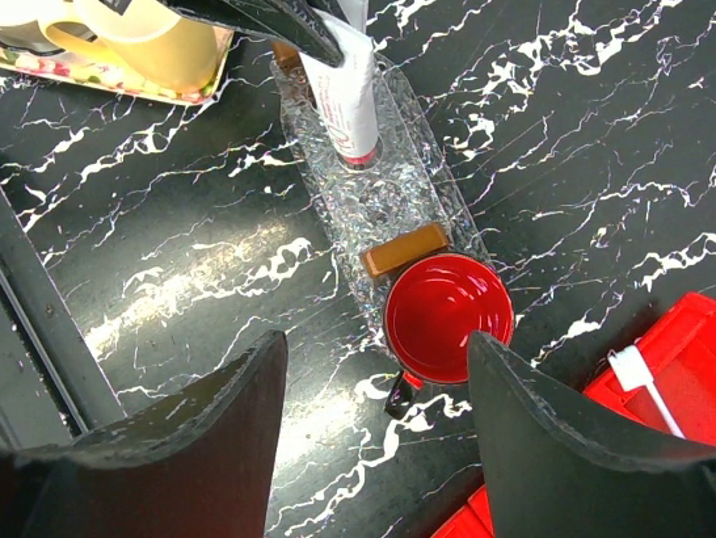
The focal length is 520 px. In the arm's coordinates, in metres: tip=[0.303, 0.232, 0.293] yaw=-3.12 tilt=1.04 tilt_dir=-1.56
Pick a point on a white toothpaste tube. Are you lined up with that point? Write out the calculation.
White toothpaste tube: at (344, 95)
Going straight down, the gripper lands at: (380, 359)
Gap right in the picture: about -0.017 m
Gap up in the picture: about 0.129 m
Picture right, in the arm's axes = (cos(yaw), sin(yaw)) = (cos(-3.12), sin(-3.12)) = (-1.000, -0.022)
Picture up, in the arm's axes = (-sin(yaw), cos(yaw)) = (0.022, -1.000)
Move = gap right * picture right + gap up * picture up = -0.017 * (-1.000, -0.022) + 0.129 * (0.022, -1.000) = (0.020, -0.129) m
Target = tip + move = (0.303, 0.232) + (0.020, -0.129) = (0.323, 0.103) m
Distance to move = sqrt(0.020^2 + (-0.129)^2) = 0.131 m
Lined up (within 0.02 m)? 0.131 >= 0.02, so no
